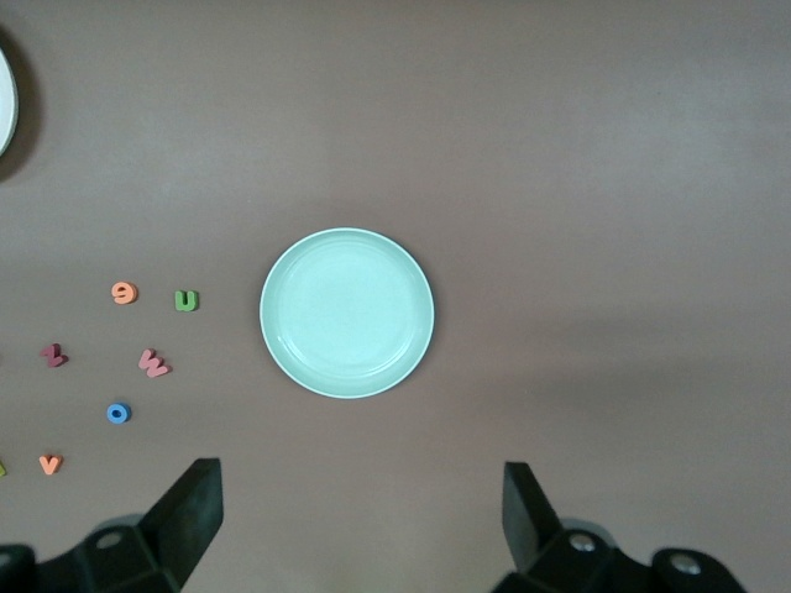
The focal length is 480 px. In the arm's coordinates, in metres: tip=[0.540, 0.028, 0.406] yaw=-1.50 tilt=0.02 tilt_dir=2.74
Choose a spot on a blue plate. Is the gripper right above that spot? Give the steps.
Blue plate: pixel (347, 305)
Going straight down, the gripper lands at: (389, 302)
Gap right in the image ≈ -0.049 m
Gap up in the image ≈ -0.003 m
Image right, in the arm's axes = (cos(yaw), sin(yaw)) = (cos(-1.50), sin(-1.50)) = (0.071, -0.997)
Image up, in the arm's axes = (-sin(yaw), cos(yaw)) = (0.997, 0.071)
Move = gap right · image right + gap up · image up = -0.049 · (0.071, -0.997) + (-0.003) · (0.997, 0.071) = (-0.006, 0.049) m
New position = tip + move = (0.540, 0.028) + (-0.006, 0.049) = (0.534, 0.077) m
Distance to move = √((-0.006)² + 0.049²) = 0.049 m
Lined up (within 0.02 m)? 0.049 ≥ 0.02, so no
